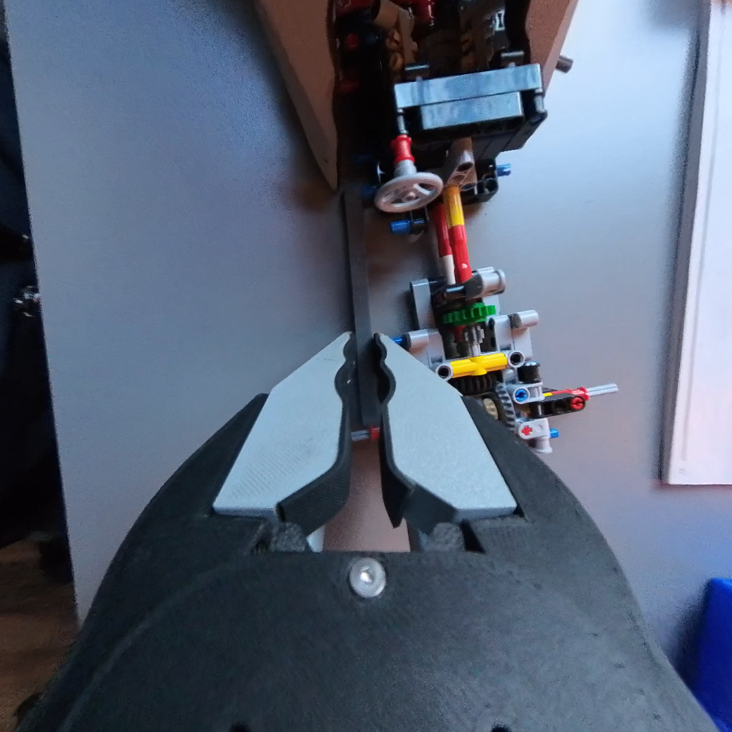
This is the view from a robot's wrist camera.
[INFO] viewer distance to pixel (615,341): 6 in
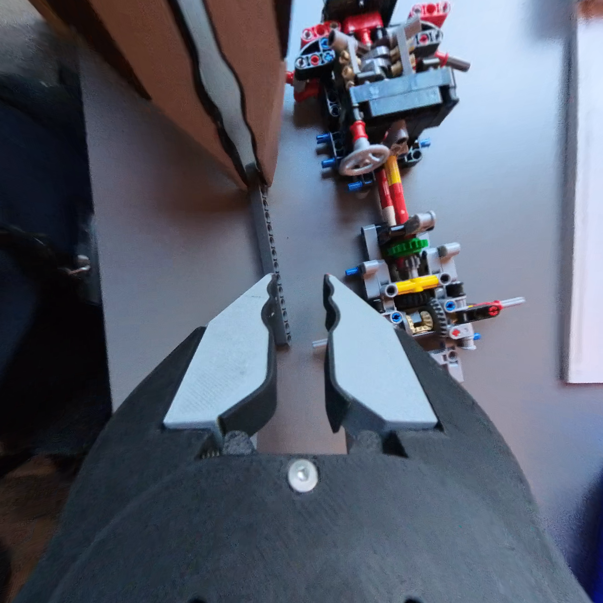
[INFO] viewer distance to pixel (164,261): 7 in
